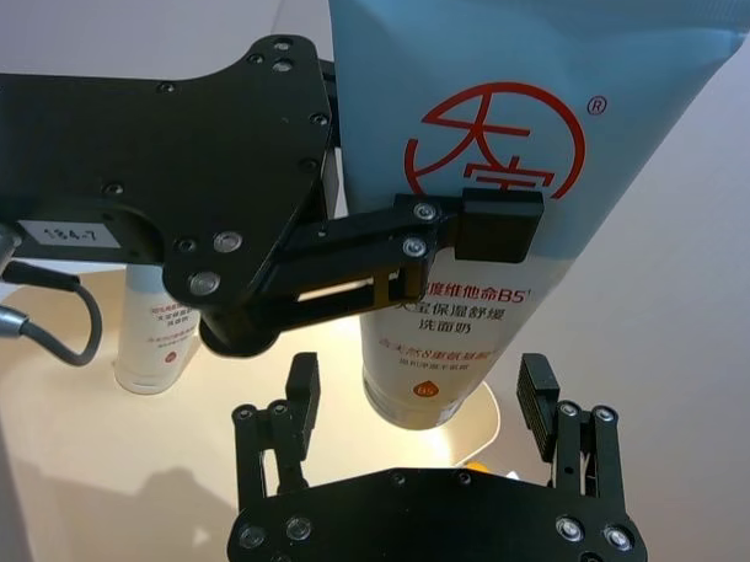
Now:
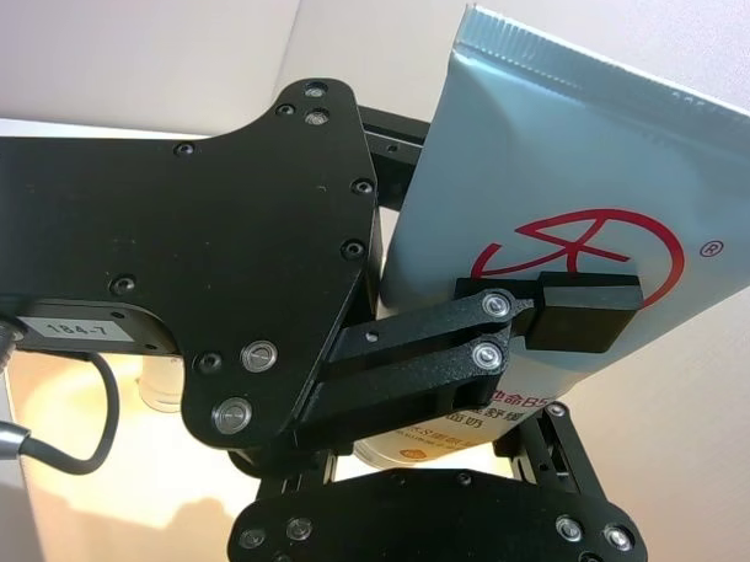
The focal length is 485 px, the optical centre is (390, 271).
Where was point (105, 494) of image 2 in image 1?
[79, 464]
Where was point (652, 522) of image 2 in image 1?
hidden
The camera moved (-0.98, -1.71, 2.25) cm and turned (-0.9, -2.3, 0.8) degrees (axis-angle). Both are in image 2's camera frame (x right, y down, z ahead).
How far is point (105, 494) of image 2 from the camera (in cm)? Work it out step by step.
Same point in image 1: (79, 464)
Lens distortion: small
With the camera's turn undone = (79, 464) rotated by (0.9, 2.3, -0.8) degrees = (110, 455)
Parallax in y = 455 - 494 = -39 px
Pixels from centre = 455 - 271 = 184 px
Depth = (focal length · move down - pixels from centre · move ahead) / parallax = (485 · (-1.71) - 184 · 2.25) / (-39) = (-829.35 - 414) / (-39) = -1243.35 / (-39) = 31.9 cm
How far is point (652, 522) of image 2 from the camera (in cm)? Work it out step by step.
Same point in image 1: hidden, so can't triangulate
Estimated depth ≈ 35.2 cm
